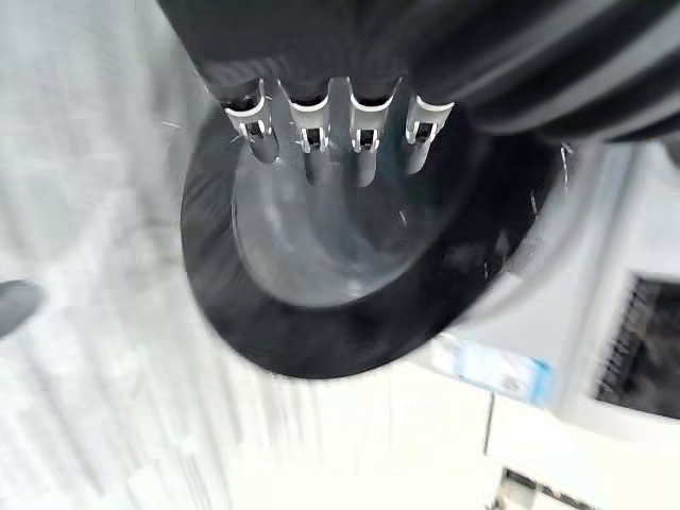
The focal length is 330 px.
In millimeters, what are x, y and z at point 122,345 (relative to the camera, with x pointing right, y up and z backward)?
(-410, -130, -607)

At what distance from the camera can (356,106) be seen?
113 mm

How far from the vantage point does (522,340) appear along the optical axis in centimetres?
35.4

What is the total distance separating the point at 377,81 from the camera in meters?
0.075

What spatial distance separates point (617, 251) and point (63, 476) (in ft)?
2.801

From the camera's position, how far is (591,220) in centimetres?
29.2

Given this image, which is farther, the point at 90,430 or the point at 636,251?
the point at 90,430

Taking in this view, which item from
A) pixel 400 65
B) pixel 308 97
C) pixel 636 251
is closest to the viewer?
pixel 400 65

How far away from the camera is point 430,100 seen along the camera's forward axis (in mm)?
74

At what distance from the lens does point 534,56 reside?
6.3 centimetres

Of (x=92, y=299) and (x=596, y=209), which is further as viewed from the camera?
(x=92, y=299)

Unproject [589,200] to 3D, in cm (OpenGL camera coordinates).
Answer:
(20.9, 6.5, -29.0)

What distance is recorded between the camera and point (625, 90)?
71mm

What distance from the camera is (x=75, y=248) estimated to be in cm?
52.9

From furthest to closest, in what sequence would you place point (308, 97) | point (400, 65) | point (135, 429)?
point (135, 429) > point (308, 97) > point (400, 65)

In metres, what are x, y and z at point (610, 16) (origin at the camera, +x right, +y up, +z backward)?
(0.050, 0.049, -0.062)

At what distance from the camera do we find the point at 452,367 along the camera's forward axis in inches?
16.20

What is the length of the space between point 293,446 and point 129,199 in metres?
0.826

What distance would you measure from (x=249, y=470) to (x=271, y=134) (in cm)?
95.1

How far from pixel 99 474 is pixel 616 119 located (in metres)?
0.844

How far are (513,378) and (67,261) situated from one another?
658mm

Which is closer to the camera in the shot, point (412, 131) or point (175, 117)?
point (412, 131)

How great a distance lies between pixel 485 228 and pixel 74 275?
61.0 centimetres
